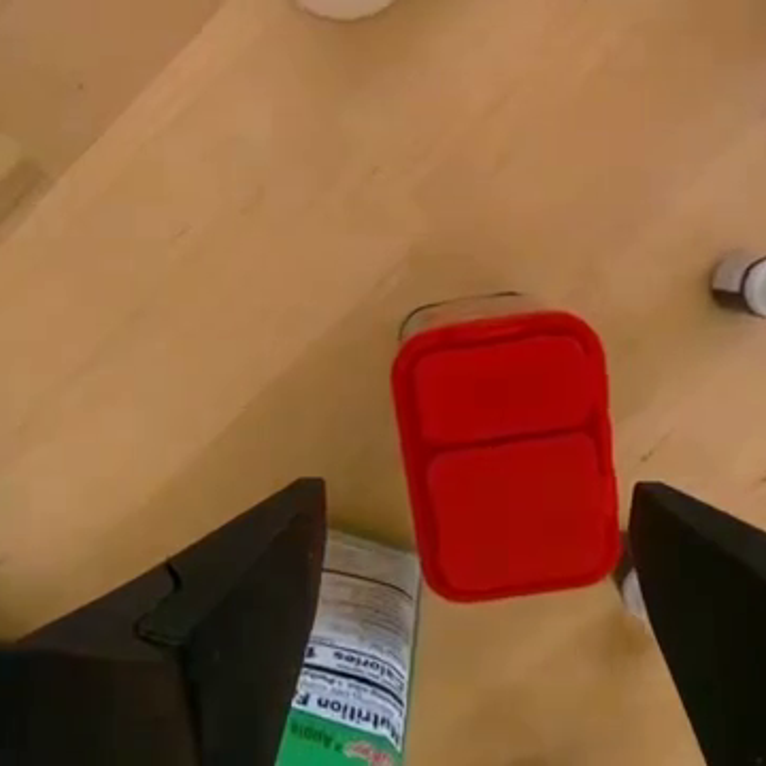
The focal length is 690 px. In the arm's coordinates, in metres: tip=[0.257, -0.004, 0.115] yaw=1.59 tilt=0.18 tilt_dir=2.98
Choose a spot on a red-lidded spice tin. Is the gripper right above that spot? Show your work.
Red-lidded spice tin: at (507, 452)
Spot straight below the gripper: (451, 440)
Gap right in the picture ~ 0.013 m
Gap up in the picture ~ -0.002 m
Picture right, in the arm's axes = (cos(yaw), sin(yaw)) = (cos(1.59), sin(1.59)) = (-0.019, 1.000)
Picture up, in the arm's axes = (-sin(yaw), cos(yaw)) = (-1.000, -0.019)
Move = gap right * picture right + gap up * picture up = 0.013 * (-0.019, 1.000) + (-0.002) * (-1.000, -0.019) = (0.002, 0.013) m
New position = tip + move = (0.257, -0.004) + (0.002, 0.013) = (0.259, 0.009) m
Length of the move = sqrt(0.002**2 + 0.013**2) = 0.013 m
Lined up (within 0.02 m)? 0.013 < 0.02, so yes
